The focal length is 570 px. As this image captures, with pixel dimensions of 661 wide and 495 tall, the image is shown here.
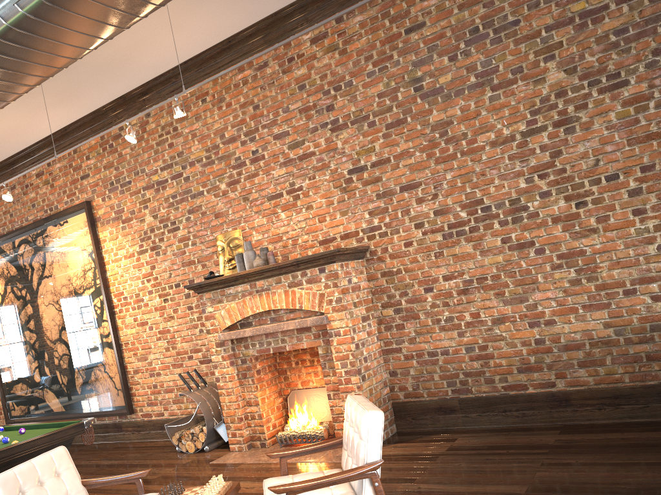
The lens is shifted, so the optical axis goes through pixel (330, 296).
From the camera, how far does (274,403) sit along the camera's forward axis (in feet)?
20.8

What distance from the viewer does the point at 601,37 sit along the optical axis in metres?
4.47

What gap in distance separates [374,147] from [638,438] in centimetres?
340

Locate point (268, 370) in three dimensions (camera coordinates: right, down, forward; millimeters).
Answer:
(-685, 823, 6360)

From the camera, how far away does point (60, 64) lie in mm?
4460

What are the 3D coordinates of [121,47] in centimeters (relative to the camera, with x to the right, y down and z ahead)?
(-214, -255, 585)

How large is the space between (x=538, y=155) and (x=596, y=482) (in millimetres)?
2639

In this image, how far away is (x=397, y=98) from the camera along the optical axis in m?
5.40

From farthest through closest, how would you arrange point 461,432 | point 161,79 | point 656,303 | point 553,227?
point 161,79 → point 461,432 → point 553,227 → point 656,303

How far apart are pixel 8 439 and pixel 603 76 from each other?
5762 mm

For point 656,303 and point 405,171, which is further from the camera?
point 405,171

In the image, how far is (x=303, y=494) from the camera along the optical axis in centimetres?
324

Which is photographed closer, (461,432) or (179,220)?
(461,432)

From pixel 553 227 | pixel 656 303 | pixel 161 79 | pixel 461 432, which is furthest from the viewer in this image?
pixel 161 79

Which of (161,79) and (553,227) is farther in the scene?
(161,79)

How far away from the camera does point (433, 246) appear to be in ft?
17.7

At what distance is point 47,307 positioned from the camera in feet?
28.3

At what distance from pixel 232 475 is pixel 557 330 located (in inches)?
127

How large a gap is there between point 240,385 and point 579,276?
11.8 feet

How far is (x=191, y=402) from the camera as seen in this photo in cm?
731

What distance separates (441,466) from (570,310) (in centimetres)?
171

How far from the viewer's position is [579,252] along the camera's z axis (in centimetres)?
473

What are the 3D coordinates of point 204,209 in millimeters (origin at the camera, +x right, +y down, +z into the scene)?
(-1495, -1040, 6816)
